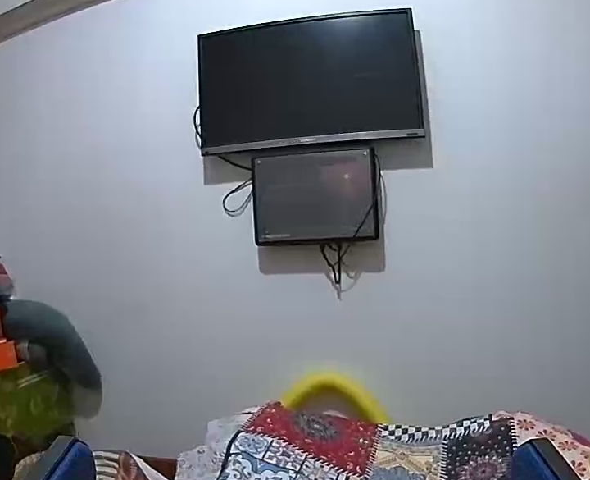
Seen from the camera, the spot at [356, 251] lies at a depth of 162.5 centimeters.
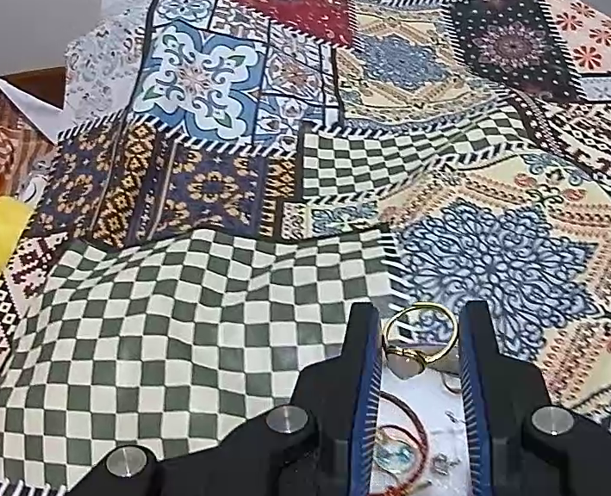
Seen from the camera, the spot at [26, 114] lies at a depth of 77.2 centimeters.
